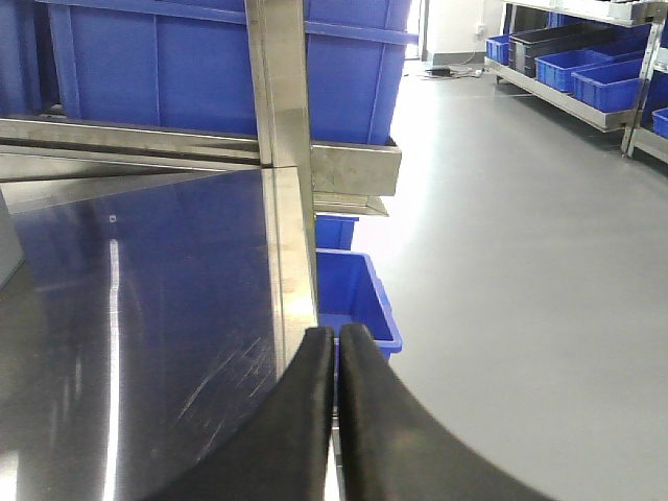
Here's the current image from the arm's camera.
What depth would a depth sensor at the camera report for pixel <268, 291>?
~0.42 m
Which lies at a shorter distance from the camera: pixel <434, 171> or pixel <539, 290>?
pixel <539, 290>
By how much does the camera's distance to pixel <474, 159> exceed its distance to pixel <436, 233>?
~0.74 m
